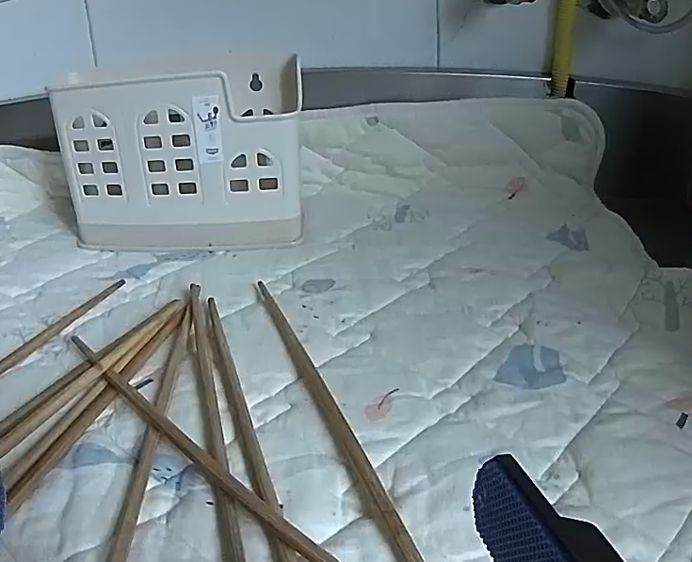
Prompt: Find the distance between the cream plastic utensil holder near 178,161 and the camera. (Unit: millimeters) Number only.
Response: 416

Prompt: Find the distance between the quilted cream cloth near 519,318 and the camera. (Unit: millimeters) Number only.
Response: 372

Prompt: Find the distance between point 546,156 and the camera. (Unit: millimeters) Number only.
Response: 541

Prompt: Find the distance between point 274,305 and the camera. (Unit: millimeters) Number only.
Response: 377

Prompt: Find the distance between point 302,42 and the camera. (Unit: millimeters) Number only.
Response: 513

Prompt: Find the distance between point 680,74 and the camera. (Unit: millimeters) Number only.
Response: 527

